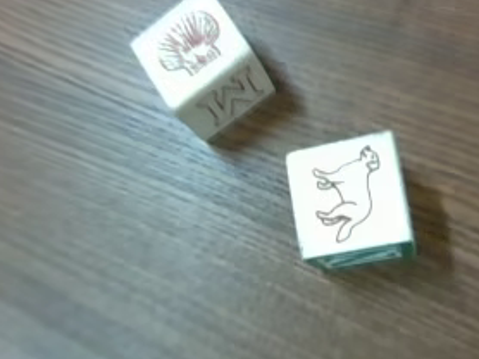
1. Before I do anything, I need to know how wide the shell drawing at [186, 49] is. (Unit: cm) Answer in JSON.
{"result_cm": 2.1}
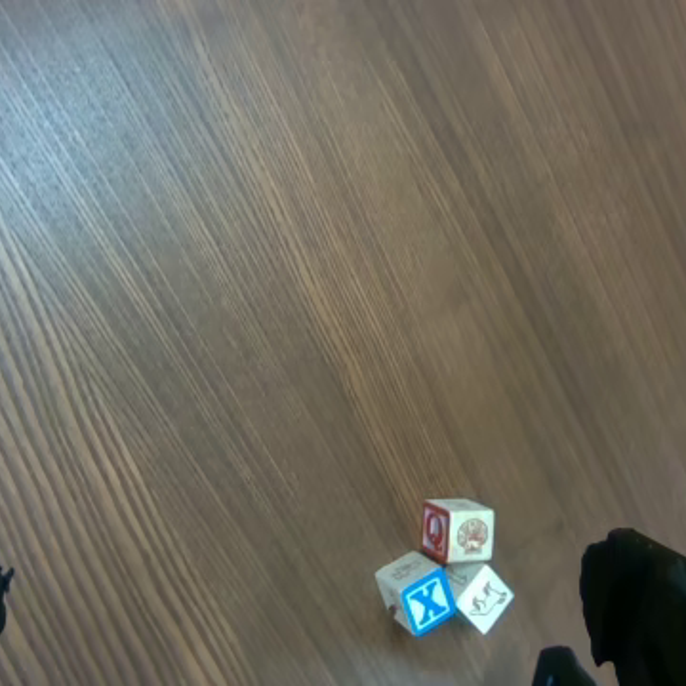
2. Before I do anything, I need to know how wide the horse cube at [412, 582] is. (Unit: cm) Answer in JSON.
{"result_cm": 3.9}
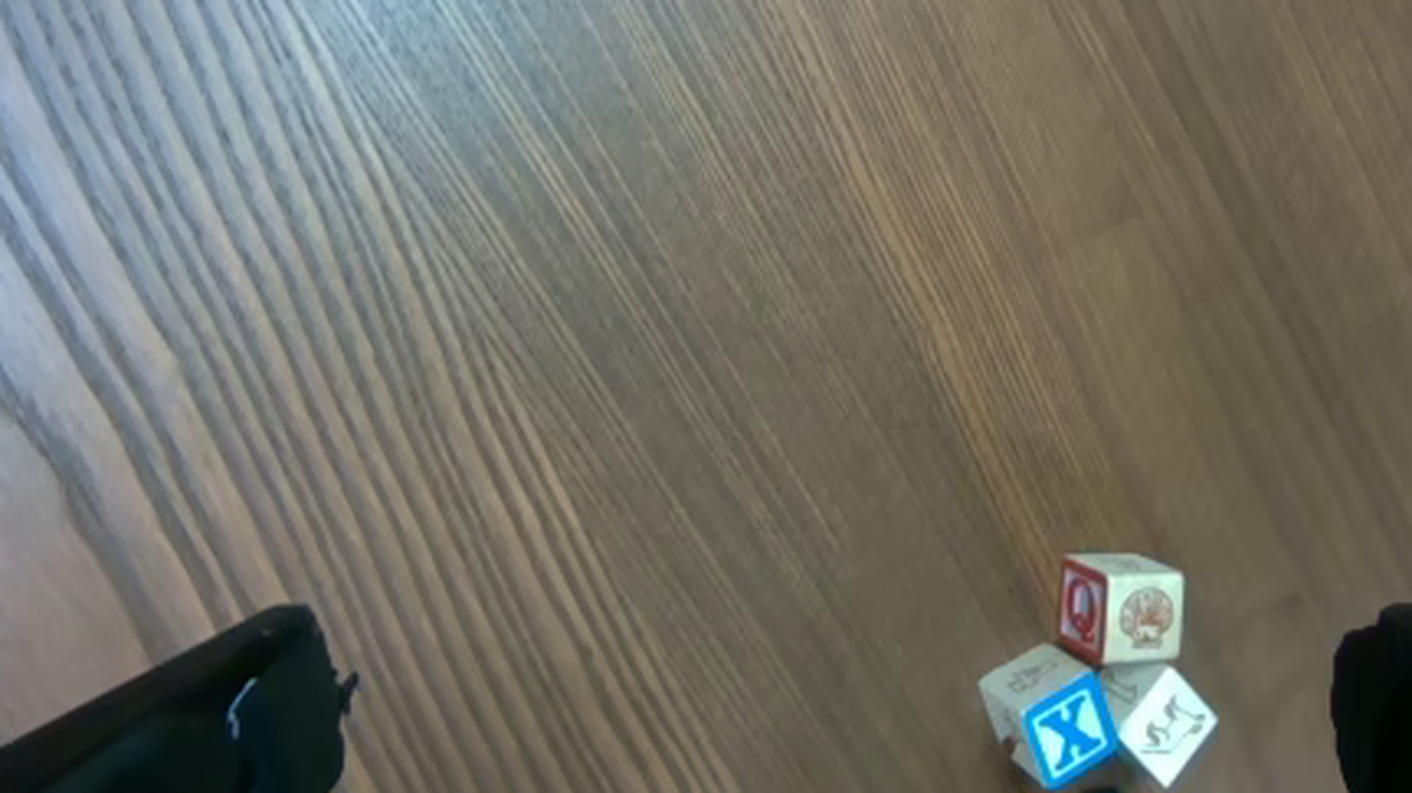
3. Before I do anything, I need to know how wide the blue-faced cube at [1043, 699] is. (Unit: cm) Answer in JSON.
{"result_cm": 3.8}
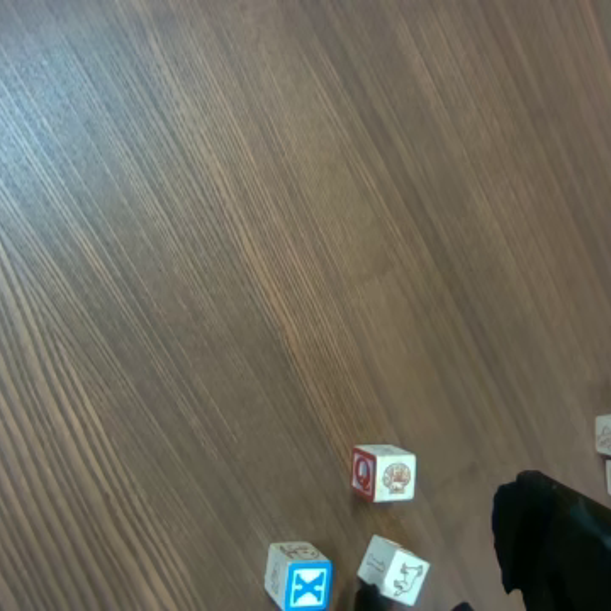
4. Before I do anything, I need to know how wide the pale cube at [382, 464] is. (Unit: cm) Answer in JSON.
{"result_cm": 4.0}
